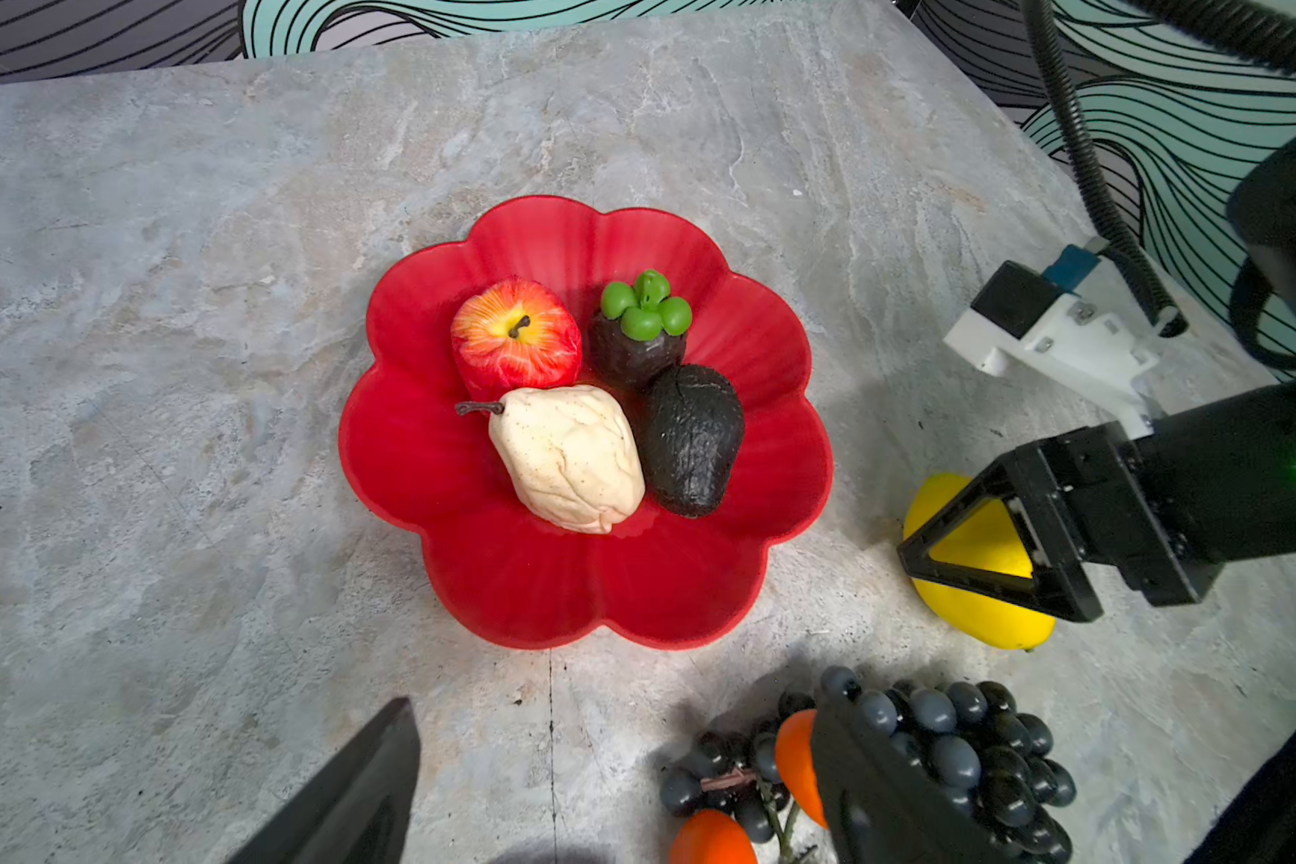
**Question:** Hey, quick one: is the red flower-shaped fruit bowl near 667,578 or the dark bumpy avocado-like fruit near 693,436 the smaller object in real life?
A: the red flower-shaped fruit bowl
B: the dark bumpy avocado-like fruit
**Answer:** B

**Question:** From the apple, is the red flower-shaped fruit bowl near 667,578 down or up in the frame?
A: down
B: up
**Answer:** A

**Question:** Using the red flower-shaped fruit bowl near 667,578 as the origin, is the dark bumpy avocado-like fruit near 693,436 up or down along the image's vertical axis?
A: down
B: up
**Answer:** B

